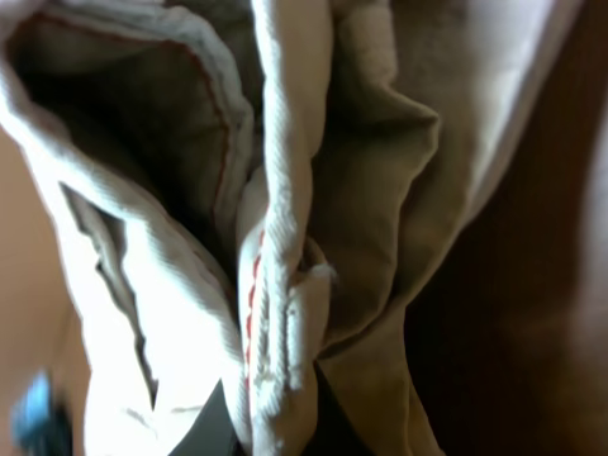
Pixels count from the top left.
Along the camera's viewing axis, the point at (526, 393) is five inches out.
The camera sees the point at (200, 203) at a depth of five inches.
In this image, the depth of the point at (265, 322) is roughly three inches.
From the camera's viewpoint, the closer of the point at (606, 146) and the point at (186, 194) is the point at (606, 146).
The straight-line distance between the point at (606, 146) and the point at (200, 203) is four inches.
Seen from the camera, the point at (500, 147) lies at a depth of five inches.
